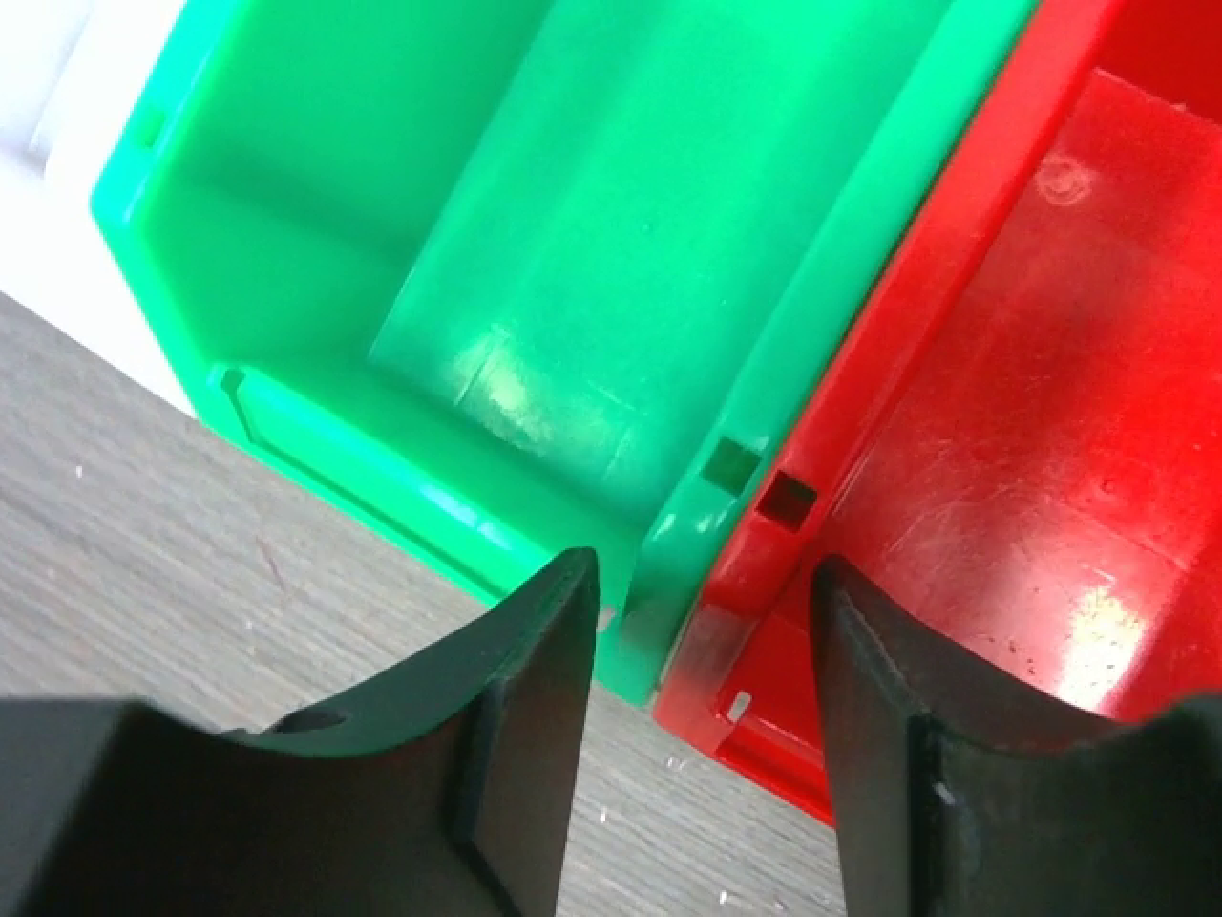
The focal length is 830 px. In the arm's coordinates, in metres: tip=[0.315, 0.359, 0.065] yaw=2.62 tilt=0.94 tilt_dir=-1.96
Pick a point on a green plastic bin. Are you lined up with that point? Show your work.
Green plastic bin: at (503, 228)
Where the gripper would land if it went straight down: (699, 568)
Error right in the image: about -0.056 m
Error up in the image: about 0.079 m
Image right, in the arm's axes = (cos(yaw), sin(yaw)) = (cos(2.62), sin(2.62)) = (-0.867, 0.498)
Image up, in the arm's axes = (-sin(yaw), cos(yaw)) = (-0.498, -0.867)
Move = error right * image right + error up * image up = -0.056 * (-0.867, 0.498) + 0.079 * (-0.498, -0.867) = (0.009, -0.096) m
Goal = tip + move = (0.315, 0.359) + (0.009, -0.096) = (0.324, 0.263) m
Distance to move = sqrt(0.009^2 + (-0.096)^2) = 0.096 m
Lined up (within 0.02 m)? 0.096 >= 0.02, so no
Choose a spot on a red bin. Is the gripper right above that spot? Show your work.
Red bin: at (1161, 449)
Where the gripper would land if it went straight down: (699, 568)
Error right in the image: about 0.094 m
Error up in the image: about 0.024 m
Image right, in the arm's axes = (cos(yaw), sin(yaw)) = (cos(2.62), sin(2.62)) = (-0.867, 0.498)
Image up, in the arm's axes = (-sin(yaw), cos(yaw)) = (-0.498, -0.867)
Move = error right * image right + error up * image up = 0.094 * (-0.867, 0.498) + 0.024 * (-0.498, -0.867) = (-0.093, 0.026) m
Goal = tip + move = (0.315, 0.359) + (-0.093, 0.026) = (0.222, 0.385) m
Distance to move = sqrt((-0.093)^2 + 0.026^2) = 0.097 m
Lined up (within 0.02 m)? 0.097 >= 0.02, so no
